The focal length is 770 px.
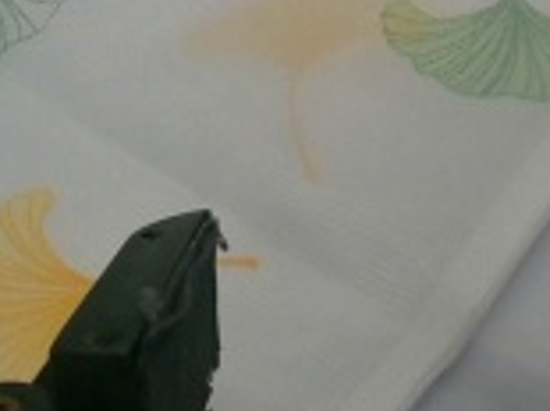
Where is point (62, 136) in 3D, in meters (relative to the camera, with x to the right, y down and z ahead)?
(-0.045, -0.015, 0.170)

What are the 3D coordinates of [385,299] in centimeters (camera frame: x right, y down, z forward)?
(1.9, 1.6, 13.4)

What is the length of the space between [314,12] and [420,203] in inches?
2.30

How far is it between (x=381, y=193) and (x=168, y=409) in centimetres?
7.9

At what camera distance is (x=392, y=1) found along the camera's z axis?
0.17 metres

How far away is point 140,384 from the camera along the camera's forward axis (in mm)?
70

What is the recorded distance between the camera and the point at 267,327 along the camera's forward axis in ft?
0.44

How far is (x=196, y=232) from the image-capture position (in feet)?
0.31

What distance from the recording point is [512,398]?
0.12 m

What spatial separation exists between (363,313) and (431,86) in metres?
0.05

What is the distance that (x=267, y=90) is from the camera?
0.546 ft

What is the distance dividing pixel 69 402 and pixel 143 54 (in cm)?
12.1

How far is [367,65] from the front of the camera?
165 millimetres

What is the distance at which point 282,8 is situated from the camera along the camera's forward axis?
0.590 ft

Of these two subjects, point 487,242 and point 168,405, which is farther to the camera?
point 487,242

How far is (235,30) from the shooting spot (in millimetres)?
179

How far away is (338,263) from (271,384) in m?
0.03

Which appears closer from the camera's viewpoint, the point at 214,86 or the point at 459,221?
the point at 459,221

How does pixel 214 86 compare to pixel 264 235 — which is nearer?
pixel 264 235

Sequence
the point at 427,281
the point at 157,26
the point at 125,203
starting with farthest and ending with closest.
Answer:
1. the point at 157,26
2. the point at 125,203
3. the point at 427,281

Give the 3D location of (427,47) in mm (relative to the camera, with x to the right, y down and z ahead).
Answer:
(33, -34, 165)

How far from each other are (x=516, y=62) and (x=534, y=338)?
0.203 ft

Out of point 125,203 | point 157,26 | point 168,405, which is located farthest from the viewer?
point 157,26
